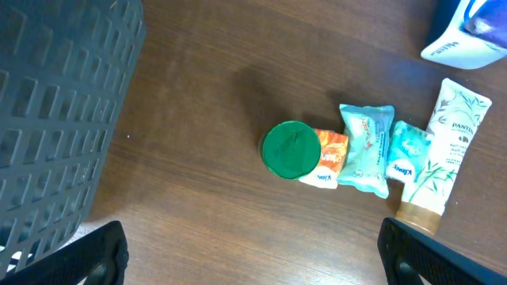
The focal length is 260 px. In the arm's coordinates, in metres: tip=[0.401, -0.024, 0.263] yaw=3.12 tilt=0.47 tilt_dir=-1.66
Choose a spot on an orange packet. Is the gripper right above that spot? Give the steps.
Orange packet: at (322, 177)
Spot straight below the gripper: (246, 169)
Gap right in the image ~ 0.101 m
Gap up in the image ~ -0.008 m
Image right, in the arm's axes = (cos(yaw), sin(yaw)) = (cos(3.12), sin(3.12)) = (-1.000, 0.022)
Image up, in the arm's axes = (-sin(yaw), cos(yaw)) = (-0.022, -1.000)
Move = gap right * image right + gap up * image up = 0.101 * (-1.000, 0.022) + (-0.008) * (-0.022, -1.000) = (-0.101, 0.010) m
New position = tip + move = (0.401, -0.024) + (-0.101, 0.010) = (0.300, -0.014) m
Distance to move = sqrt((-0.101)**2 + 0.010**2) = 0.101 m
Lined up (within 0.02 m)? 0.101 >= 0.02, so no
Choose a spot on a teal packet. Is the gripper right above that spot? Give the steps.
Teal packet: at (368, 119)
Spot straight below the gripper: (246, 169)
Gap right in the image ~ 0.160 m
Gap up in the image ~ 0.070 m
Image right, in the arm's axes = (cos(yaw), sin(yaw)) = (cos(3.12), sin(3.12)) = (-1.000, 0.022)
Image up, in the arm's axes = (-sin(yaw), cos(yaw)) = (-0.022, -1.000)
Move = gap right * image right + gap up * image up = 0.160 * (-1.000, 0.022) + 0.070 * (-0.022, -1.000) = (-0.162, -0.066) m
New position = tip + move = (0.401, -0.024) + (-0.162, -0.066) = (0.239, -0.090) m
Distance to move = sqrt((-0.162)**2 + (-0.066)**2) = 0.175 m
Lined up (within 0.02 m)? 0.175 >= 0.02, so no
